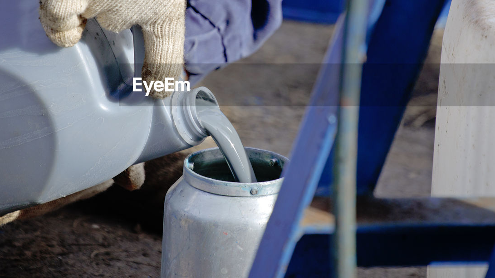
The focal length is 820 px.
how wide the jug neck is? Use a full sentence.
The real-world width of the jug neck is close to 1.7 inches.
Would a ruler show the metal container as wider than 6 inches? True or false?
False
What distance separates the jug neck from the camera? Use a full sentence.
The z-distance from the camera to the jug neck is 24.4 inches.
Find the depth of the metal container. Use a full sentence.
The camera is separated from the metal container by 23.7 inches.
Determine the distance from the metal container seen at x=218, y=215 to the jug neck seen at x=190, y=113. Use a full sentence.
The distance separating the metal container seen at x=218, y=215 and the jug neck seen at x=190, y=113 is roughly 3.1 inches.
